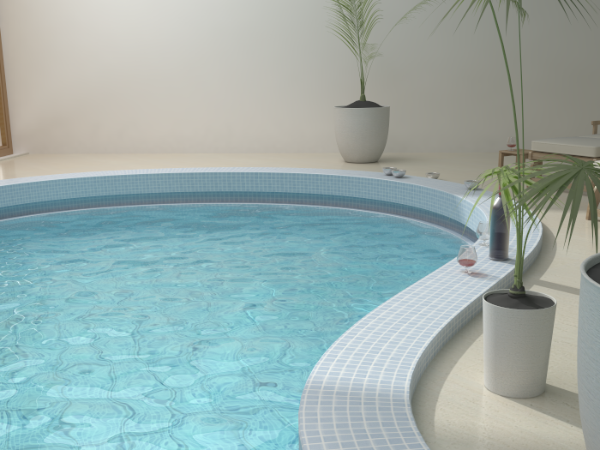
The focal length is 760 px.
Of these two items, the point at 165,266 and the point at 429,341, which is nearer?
the point at 429,341

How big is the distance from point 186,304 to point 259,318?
1.73ft

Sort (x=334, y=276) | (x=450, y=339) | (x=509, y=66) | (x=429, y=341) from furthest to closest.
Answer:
(x=509, y=66) → (x=334, y=276) → (x=450, y=339) → (x=429, y=341)

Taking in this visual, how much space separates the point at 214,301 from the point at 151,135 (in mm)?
6110

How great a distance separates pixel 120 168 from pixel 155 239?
2.80 metres

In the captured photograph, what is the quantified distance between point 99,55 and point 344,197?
4.46 meters

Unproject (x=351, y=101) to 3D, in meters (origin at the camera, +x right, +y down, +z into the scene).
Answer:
(0.67, -1.59, 9.91)

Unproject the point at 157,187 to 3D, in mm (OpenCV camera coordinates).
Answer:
(-1473, -388, 7837)

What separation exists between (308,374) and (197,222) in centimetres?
370

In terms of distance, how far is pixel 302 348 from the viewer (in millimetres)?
3807

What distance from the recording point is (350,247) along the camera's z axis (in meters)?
5.93

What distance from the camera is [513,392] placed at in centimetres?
260

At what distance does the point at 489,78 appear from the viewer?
31.7 ft

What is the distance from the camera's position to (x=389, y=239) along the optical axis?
618cm

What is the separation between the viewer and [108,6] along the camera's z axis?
999cm

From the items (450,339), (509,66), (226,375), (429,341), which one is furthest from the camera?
(509,66)

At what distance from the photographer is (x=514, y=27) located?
952 centimetres

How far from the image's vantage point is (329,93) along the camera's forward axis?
32.5 feet

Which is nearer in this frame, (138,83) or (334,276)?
(334,276)

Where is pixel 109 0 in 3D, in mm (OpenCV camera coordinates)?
(-2484, -2920, 9977)

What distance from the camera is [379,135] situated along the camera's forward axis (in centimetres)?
883

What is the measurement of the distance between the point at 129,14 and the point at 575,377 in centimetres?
856

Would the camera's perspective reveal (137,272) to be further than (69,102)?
No
